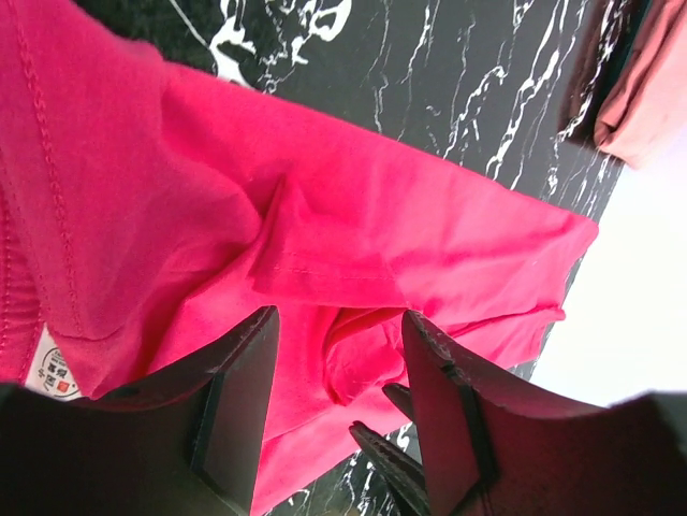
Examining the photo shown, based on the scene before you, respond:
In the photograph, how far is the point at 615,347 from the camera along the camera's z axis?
0.66m

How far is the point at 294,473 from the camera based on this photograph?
23.7cm

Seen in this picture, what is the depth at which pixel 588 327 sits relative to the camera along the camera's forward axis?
0.68m

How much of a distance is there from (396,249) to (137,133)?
16.7 cm

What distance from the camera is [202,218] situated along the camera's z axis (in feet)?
0.44

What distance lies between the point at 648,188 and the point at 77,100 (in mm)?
712

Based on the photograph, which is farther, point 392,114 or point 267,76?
point 392,114

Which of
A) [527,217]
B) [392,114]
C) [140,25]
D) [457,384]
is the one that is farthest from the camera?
[527,217]

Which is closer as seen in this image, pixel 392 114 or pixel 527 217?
pixel 392 114

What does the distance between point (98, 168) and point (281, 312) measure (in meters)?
0.11

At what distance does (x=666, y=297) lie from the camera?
60.4cm

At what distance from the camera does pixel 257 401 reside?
0.12 m

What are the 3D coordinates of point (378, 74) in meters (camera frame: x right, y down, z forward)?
(0.015, -0.084, 0.187)

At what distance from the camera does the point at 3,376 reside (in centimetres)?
12.3

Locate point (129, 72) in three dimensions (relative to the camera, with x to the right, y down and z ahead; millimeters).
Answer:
(-50, -44, 96)

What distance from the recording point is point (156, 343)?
145mm

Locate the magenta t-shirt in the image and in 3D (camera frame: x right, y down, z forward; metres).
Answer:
(408, 230), at (0.037, -0.018, 0.245)

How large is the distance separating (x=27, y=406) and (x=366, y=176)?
0.565 ft
